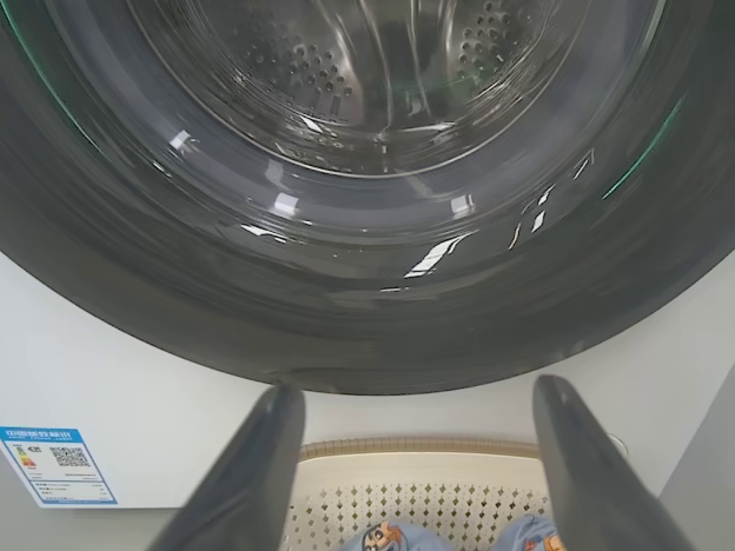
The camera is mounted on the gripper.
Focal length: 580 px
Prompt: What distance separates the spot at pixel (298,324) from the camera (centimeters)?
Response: ~36.2 cm

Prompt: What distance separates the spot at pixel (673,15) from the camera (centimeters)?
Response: ~26.9 cm

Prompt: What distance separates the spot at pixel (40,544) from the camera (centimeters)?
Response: ~53.2 cm

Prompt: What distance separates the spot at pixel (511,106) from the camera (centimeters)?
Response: ~34.3 cm

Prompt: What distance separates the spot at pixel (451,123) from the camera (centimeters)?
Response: ~35.8 cm

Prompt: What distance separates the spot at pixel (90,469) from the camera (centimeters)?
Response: ~50.3 cm

